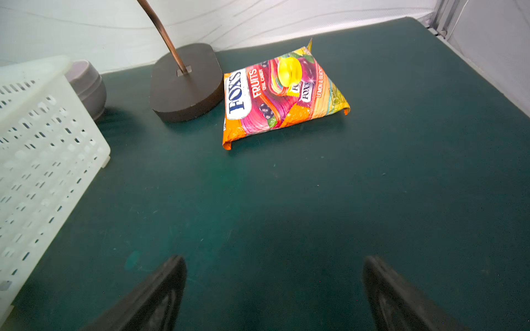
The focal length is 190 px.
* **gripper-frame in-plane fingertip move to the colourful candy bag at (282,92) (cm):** 1.4 to the right, then 5.7 up
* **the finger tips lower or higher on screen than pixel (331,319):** higher
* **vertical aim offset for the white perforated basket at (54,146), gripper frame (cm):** 1.7 up
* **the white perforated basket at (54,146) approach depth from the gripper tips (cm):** 11.0
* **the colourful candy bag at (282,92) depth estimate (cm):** 23.1
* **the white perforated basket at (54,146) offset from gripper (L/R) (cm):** 22.0 to the left
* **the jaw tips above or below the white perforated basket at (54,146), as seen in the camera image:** below
